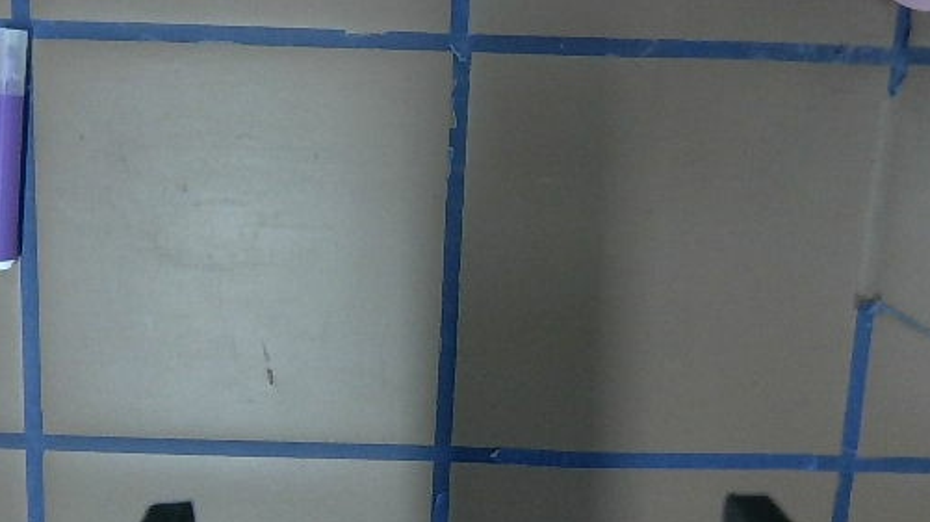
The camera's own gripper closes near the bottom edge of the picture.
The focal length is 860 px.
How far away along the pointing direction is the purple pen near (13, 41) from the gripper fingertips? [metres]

Roughly 0.320 meters.

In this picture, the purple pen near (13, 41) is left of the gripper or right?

Left.

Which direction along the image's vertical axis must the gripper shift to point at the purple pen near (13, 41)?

Up.

